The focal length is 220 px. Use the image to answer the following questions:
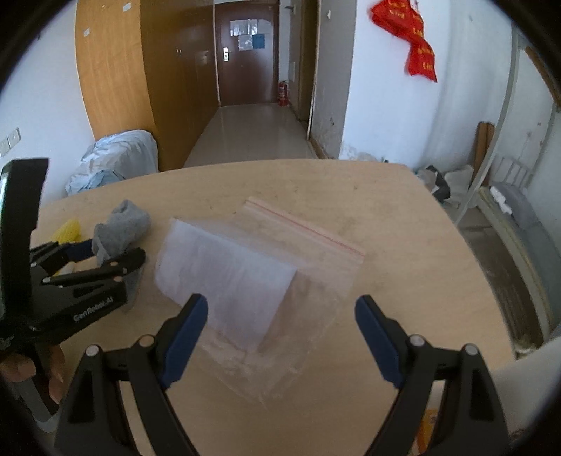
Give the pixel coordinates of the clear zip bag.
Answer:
[281, 267]

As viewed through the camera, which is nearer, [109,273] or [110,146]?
[109,273]

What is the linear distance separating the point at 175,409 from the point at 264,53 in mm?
3769

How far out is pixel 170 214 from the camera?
22.1 centimetres

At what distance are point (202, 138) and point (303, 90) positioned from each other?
51.43 inches

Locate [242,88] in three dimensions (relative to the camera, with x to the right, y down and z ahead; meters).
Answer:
(-0.612, -2.430, 2.830)

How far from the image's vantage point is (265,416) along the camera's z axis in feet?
0.334

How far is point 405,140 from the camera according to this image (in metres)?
1.218

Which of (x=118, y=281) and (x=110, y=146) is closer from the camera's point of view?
(x=118, y=281)

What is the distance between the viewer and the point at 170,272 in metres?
0.141

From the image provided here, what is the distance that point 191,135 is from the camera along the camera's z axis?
182.7 centimetres

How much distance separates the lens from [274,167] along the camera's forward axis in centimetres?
28.3

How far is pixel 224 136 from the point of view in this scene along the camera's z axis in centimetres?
208.9

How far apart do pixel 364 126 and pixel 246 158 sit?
1.010m

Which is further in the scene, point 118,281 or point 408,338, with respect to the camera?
point 118,281

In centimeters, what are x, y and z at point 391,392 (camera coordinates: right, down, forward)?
(7.7, 10.8, 10.7)

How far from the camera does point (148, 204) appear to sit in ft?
0.769

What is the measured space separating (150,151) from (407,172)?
1381mm
